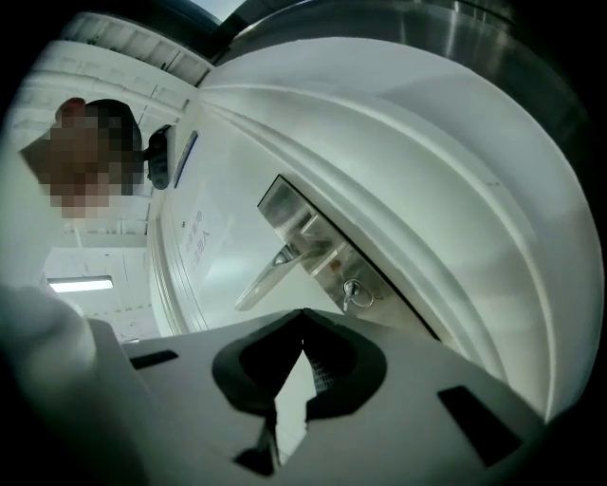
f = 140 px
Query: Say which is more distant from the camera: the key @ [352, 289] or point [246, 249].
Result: point [246, 249]
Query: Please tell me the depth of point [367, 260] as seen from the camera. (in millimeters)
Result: 154 millimeters
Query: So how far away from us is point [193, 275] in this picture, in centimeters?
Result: 40.5 centimeters
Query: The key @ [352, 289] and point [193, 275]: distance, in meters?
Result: 0.498 meters
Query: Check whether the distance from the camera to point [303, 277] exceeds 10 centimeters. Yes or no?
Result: yes
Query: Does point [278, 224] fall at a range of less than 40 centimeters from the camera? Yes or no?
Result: yes
